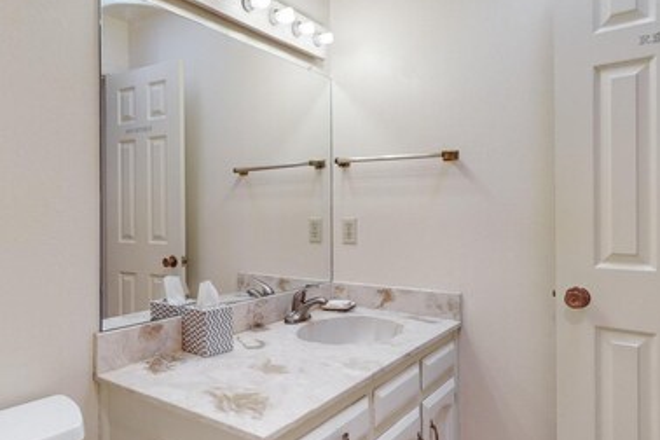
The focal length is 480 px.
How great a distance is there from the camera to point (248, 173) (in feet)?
5.90

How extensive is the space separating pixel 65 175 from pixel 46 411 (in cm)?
54

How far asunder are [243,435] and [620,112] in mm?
1438

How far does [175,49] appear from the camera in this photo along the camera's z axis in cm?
140

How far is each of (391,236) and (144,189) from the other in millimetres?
1095

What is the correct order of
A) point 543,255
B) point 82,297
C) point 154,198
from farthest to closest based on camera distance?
point 543,255 > point 154,198 > point 82,297

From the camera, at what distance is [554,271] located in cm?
180

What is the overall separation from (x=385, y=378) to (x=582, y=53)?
1.18 m

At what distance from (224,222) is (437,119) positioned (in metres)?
0.94

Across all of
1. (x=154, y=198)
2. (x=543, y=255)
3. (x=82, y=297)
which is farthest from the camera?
(x=543, y=255)

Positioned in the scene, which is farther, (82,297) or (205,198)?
(205,198)

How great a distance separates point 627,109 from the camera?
1.59 m

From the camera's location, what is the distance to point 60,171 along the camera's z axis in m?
1.08

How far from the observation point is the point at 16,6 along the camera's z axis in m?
0.98

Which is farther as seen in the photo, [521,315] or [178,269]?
[521,315]

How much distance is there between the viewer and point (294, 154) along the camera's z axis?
6.64 feet

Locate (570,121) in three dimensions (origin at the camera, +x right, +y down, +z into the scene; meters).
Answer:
(0.74, -0.32, 1.67)

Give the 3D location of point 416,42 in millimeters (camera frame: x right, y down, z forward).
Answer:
(334, -724, 2017)

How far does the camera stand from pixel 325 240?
218 cm

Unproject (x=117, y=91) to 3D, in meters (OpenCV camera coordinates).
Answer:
(-0.58, -0.35, 1.22)

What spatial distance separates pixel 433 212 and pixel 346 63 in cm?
77

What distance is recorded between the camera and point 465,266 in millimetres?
1938

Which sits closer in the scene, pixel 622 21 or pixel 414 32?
pixel 622 21
